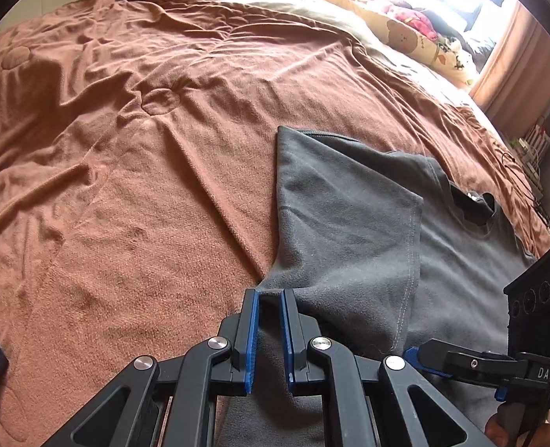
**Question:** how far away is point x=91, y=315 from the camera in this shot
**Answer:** Approximately 12.7 centimeters.

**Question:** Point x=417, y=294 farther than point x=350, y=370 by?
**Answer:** Depth difference is 13.2 centimeters.

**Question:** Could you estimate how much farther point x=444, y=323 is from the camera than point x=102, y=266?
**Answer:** Point x=444, y=323 is farther by 3.1 centimeters.

